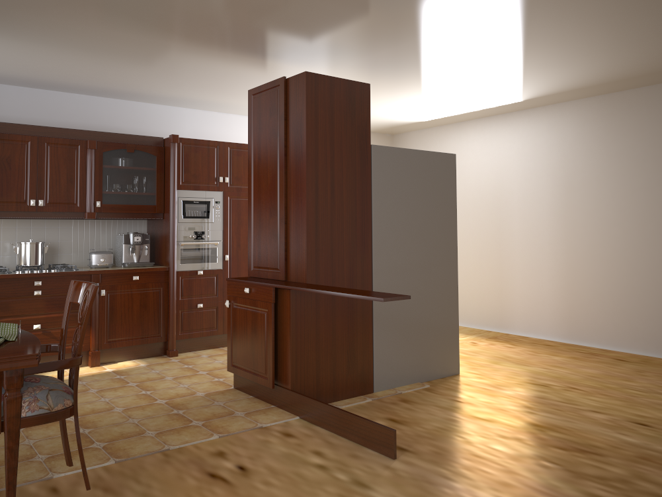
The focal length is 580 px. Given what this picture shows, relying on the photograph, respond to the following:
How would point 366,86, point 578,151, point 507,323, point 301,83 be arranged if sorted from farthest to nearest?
point 507,323
point 578,151
point 366,86
point 301,83

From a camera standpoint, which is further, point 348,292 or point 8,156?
point 8,156

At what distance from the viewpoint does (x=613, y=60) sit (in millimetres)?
4437

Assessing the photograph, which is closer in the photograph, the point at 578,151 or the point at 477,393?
the point at 477,393

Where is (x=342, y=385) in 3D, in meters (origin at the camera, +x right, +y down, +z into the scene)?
(0.08, 0.92, 4.02)

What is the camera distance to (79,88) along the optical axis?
17.1ft

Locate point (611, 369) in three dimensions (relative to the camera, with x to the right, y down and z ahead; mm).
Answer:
(2286, 981, 4857)

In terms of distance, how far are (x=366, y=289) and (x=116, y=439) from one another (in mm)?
1813

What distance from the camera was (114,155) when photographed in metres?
5.22

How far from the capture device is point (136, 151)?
17.5 ft

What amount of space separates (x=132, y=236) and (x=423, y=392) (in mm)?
2993

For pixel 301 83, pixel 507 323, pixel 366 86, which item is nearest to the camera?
pixel 301 83

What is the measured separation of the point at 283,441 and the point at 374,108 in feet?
12.8

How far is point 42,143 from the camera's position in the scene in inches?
191

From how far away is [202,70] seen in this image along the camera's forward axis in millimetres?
4651

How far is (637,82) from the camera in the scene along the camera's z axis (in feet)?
16.8

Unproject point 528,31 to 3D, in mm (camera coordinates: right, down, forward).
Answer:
(1302, -1431, 3758)

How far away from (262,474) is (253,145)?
2339 mm

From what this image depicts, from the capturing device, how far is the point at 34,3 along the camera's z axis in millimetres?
3241

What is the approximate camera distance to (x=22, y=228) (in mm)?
5205

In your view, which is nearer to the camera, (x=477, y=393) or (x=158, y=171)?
(x=477, y=393)

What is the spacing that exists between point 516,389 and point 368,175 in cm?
187

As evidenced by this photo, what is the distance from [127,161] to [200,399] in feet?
7.87
